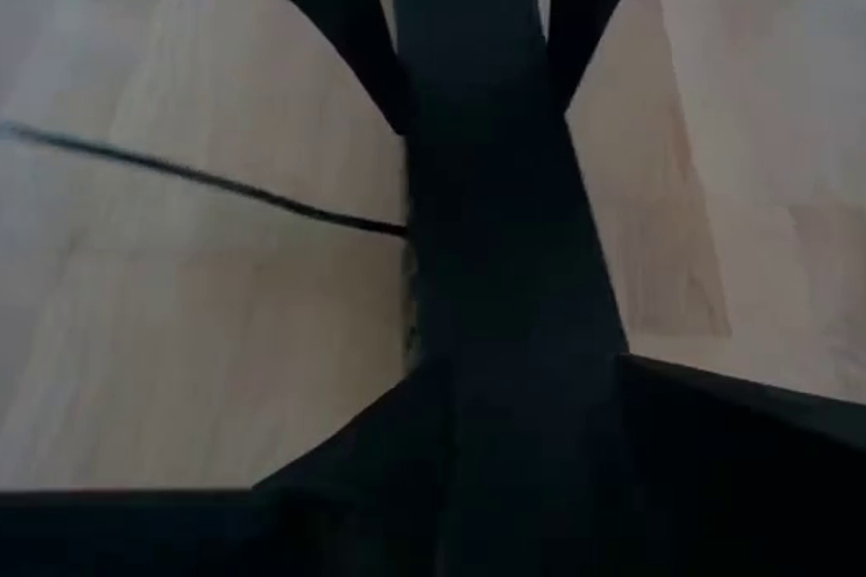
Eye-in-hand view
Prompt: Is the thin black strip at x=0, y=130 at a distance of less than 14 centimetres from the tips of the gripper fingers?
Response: Nope

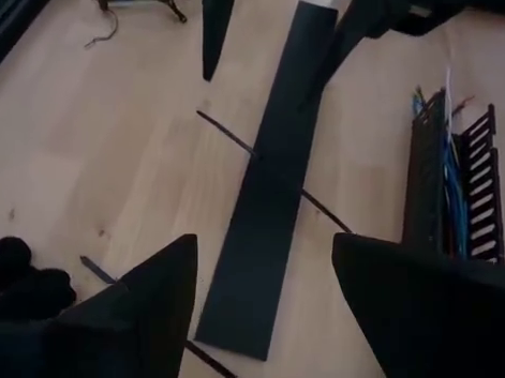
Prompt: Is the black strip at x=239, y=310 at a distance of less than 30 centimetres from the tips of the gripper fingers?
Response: Yep

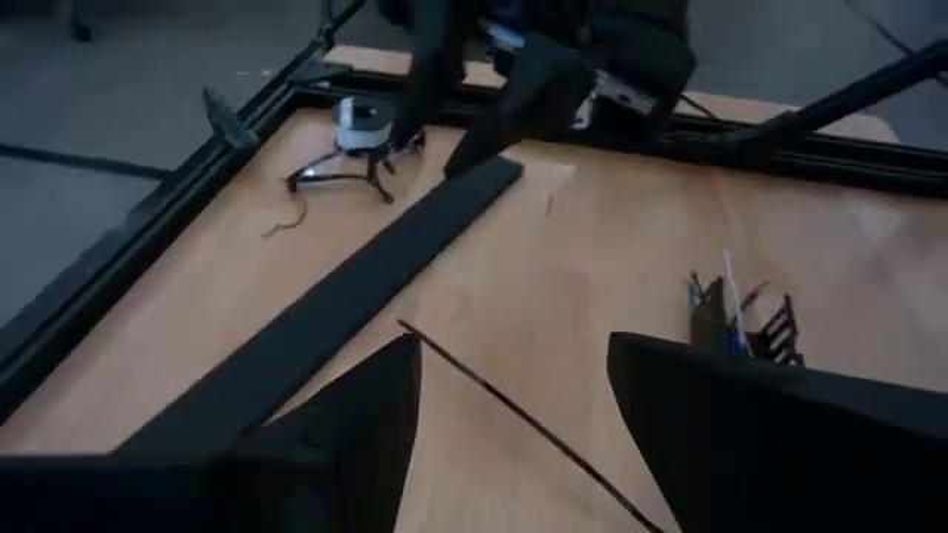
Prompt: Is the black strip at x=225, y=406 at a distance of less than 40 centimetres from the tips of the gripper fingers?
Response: Yep

